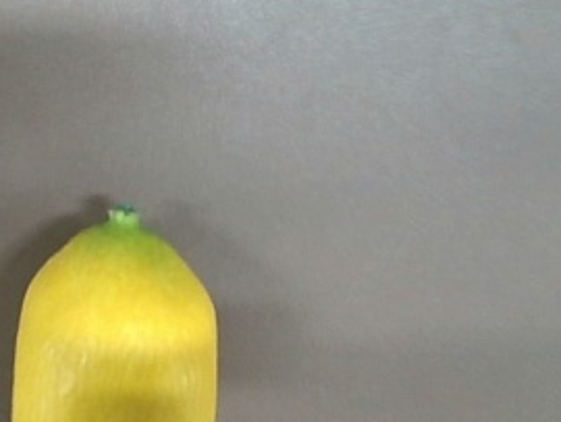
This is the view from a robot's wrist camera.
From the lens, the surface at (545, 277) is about 27.7 centimeters away.
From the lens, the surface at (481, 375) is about 28.1 centimeters away.
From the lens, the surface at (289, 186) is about 25.4 centimeters away.
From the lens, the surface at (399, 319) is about 27.1 centimeters away.
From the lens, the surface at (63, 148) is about 23.7 centimeters away.
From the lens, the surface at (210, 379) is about 21.8 centimeters away.
